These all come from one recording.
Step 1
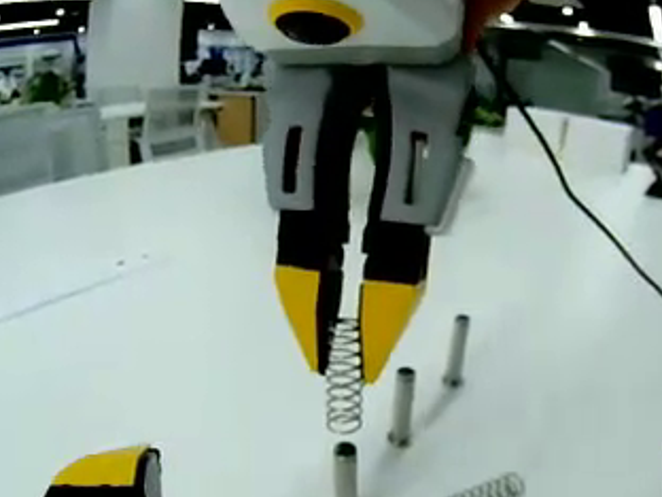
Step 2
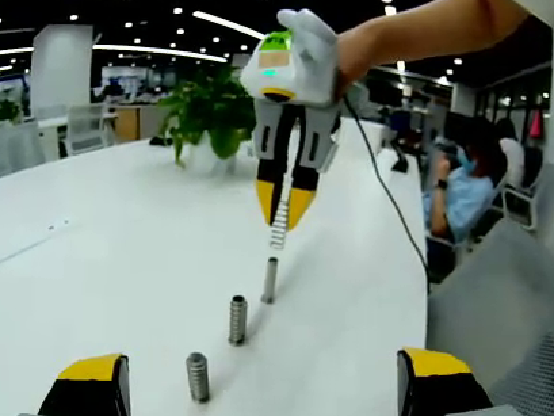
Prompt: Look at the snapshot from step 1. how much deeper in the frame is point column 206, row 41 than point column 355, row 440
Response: 219.6 in.

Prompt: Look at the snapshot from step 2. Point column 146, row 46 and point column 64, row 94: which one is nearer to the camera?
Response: Point column 64, row 94 is closest.

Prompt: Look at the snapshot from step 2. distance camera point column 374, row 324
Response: Its depth is about 12.3 in.

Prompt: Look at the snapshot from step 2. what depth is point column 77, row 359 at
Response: Depth: 8.1 in.

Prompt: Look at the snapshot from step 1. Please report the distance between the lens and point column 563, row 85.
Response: Its depth is about 194.1 in.

